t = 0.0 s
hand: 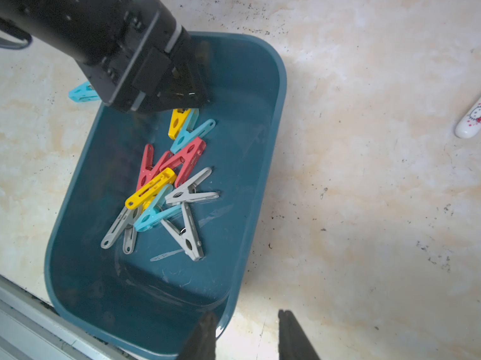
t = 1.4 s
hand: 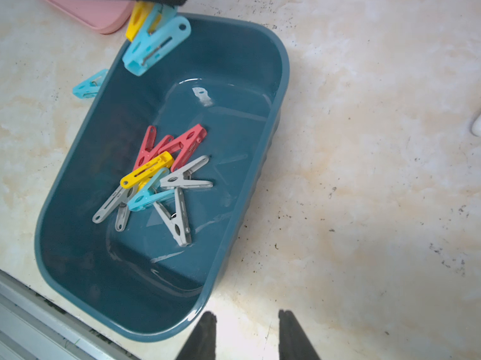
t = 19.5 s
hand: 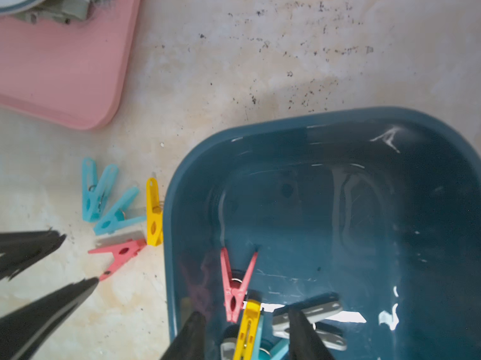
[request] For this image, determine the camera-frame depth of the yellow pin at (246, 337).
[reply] 0.169 meters
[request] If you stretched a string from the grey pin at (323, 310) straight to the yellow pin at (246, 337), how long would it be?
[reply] 0.065 meters
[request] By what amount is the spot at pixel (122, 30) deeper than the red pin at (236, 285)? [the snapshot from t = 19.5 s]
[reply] 0.033 meters
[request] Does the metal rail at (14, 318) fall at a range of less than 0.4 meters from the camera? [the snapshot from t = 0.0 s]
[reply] yep
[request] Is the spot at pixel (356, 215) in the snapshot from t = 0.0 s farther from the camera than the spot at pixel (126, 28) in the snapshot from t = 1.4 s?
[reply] nope
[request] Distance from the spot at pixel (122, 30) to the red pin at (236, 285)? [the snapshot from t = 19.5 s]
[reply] 0.244 meters
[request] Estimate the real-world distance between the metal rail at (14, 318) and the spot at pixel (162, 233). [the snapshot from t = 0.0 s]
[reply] 0.191 meters
